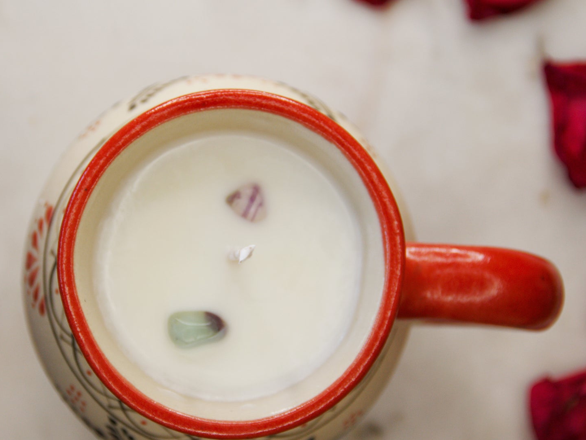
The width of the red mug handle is 2 centimeters.
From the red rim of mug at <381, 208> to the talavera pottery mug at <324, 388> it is 4 centimeters.
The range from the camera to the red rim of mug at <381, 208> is 24 centimeters.
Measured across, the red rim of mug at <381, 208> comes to 8 centimeters.
